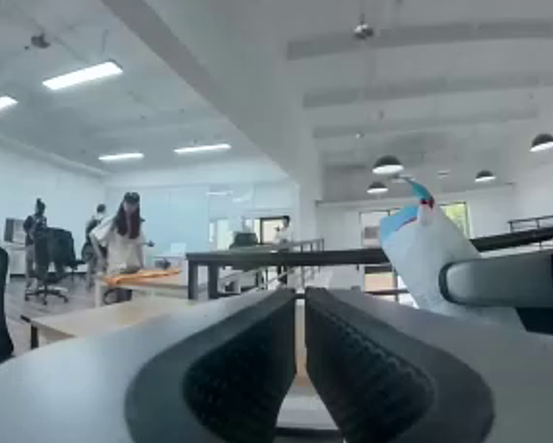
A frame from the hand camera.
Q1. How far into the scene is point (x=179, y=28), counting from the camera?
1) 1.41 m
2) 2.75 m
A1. 1

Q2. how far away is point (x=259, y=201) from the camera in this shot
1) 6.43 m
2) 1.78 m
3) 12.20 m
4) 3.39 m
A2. 1

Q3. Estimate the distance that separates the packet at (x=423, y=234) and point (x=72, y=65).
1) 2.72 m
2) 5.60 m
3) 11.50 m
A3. 2

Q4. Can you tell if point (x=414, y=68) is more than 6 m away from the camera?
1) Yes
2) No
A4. 2

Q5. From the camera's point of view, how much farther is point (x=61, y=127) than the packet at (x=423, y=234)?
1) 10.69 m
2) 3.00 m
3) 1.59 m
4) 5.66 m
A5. 4

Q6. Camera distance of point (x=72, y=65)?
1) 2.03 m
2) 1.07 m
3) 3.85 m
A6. 3

